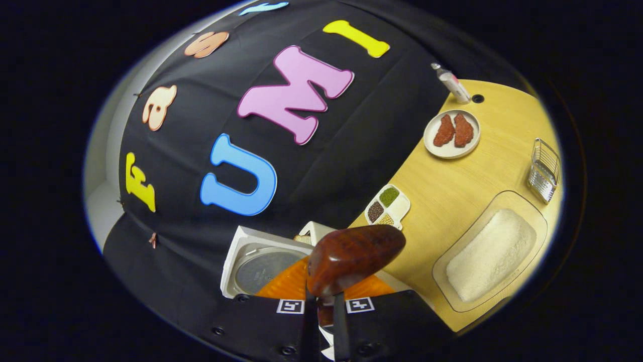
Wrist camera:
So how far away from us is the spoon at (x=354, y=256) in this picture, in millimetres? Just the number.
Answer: 59
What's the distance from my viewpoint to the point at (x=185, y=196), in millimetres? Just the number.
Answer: 534
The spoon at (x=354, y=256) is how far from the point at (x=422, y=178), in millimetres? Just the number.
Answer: 482
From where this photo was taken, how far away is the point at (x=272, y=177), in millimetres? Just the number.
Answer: 566
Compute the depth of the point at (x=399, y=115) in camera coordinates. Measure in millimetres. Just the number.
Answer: 540
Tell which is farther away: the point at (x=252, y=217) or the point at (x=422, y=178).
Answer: point at (x=252, y=217)
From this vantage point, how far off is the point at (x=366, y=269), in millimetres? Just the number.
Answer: 59
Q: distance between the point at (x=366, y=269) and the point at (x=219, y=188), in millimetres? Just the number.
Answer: 656
